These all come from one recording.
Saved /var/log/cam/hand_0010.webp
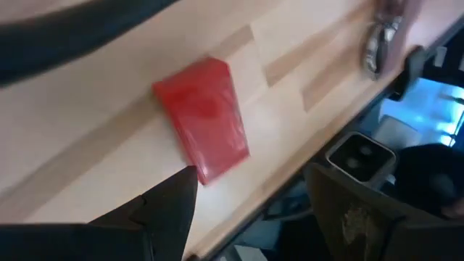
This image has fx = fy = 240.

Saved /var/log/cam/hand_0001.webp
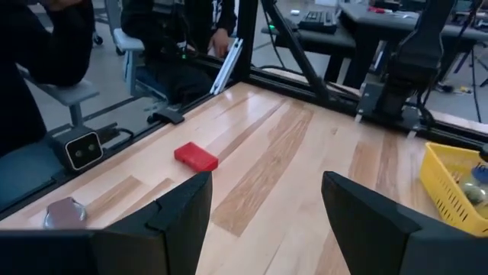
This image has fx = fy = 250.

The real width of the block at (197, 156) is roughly 0.04m.
